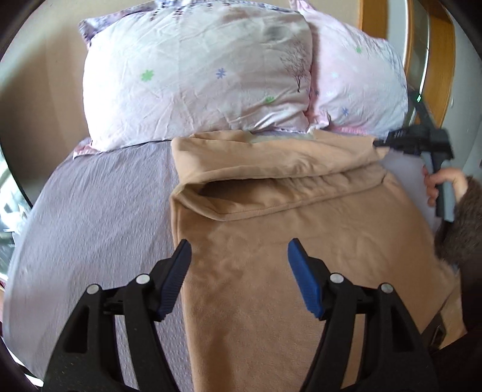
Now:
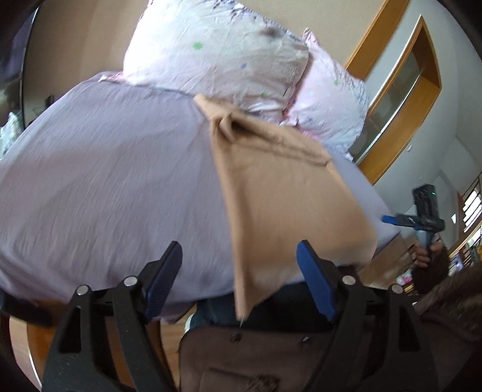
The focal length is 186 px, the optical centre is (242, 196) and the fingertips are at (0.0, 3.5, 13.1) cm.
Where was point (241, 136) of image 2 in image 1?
[230, 202]
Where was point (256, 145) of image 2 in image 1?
[262, 207]
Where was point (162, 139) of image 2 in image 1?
[115, 252]
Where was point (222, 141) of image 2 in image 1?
[195, 227]
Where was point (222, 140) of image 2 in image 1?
[195, 227]
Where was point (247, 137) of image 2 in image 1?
[242, 198]
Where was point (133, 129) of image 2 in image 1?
[86, 241]
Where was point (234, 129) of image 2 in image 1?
[213, 194]
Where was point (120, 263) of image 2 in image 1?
out of view
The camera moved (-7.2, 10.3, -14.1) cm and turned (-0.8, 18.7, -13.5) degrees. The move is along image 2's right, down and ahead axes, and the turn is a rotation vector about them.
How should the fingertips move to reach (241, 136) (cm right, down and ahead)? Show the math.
In image 1: (230, 202)
Lens distortion: small
With the camera's turn undone = (230, 202) rotated by (0.8, -18.7, 13.5) degrees = (165, 189)
Parallax in x = 165 - 241 = -76 px
Pixels from centre = 165 - 242 = -77 px
Depth = (focal length × move right - pixels from centre × move ahead) / parallax = (186 × (-7.2) - (-77) × (-14.1)) / (-76) = (-1339.2 - 1085.7) / (-76) = -2424.9 / (-76) = 31.9 cm
Right of the camera ≈ -0.1 cm
Down from the camera ≈ -10.8 cm
Offset = (right, down, depth) - fingertips = (-0.1, -10.8, 31.9) - (0.0, 3.5, 13.1) = (-0.1, -14.3, 18.8) cm
Would closing now pinch that exact spot? no
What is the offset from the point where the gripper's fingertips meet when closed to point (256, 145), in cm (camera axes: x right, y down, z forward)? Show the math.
In image 1: (262, 207)
Lens distortion: small
With the camera's turn undone = (262, 207) rotated by (0.8, -18.7, 13.5) degrees = (198, 202)
Parallax in x = 198 - 256 = -58 px
Pixels from centre = 198 - 242 = -44 px
Depth = (focal length × move right - pixels from centre × move ahead) / parallax = (186 × (-7.2) - (-44) × (-14.1)) / (-58) = (-1339.2 - 620.4) / (-58) = -1959.6 / (-58) = 33.8 cm
Right of the camera ≈ 2.6 cm
Down from the camera ≈ -9.5 cm
Offset = (right, down, depth) - fingertips = (2.6, -9.5, 33.8) - (0.0, 3.5, 13.1) = (2.6, -13.0, 20.7) cm
Would closing now pinch that exact spot? no
